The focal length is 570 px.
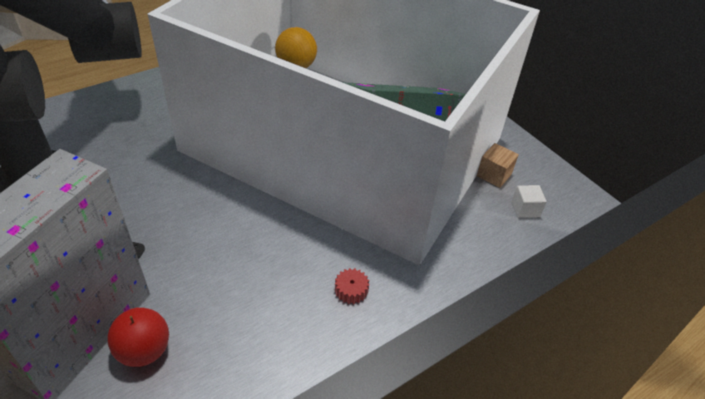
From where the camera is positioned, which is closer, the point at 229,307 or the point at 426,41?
the point at 229,307

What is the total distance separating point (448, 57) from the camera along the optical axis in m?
0.859

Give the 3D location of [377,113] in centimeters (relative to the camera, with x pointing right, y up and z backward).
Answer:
(2.7, 9.1, -60.4)

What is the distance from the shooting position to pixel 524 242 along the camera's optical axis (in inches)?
30.11

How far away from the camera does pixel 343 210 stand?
738 millimetres

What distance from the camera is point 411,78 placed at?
0.917 metres

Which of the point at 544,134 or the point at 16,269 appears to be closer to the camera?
the point at 16,269

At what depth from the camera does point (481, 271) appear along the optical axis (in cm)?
72.7

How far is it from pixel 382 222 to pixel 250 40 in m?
0.379

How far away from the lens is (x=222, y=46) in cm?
66.2

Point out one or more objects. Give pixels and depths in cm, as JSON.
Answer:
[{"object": "cube", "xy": [497, 165], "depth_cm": 81.3}, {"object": "gear", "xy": [352, 286], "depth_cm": 68.0}]

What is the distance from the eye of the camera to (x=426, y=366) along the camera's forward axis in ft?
0.833

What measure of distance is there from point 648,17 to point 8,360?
106.2cm

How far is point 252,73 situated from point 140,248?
261 mm

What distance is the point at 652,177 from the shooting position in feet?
3.642

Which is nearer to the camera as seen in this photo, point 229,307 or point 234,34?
point 229,307

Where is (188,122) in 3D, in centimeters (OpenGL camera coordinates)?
(-22.7, 10.7, -79.3)

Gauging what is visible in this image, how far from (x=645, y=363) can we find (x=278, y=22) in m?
0.768
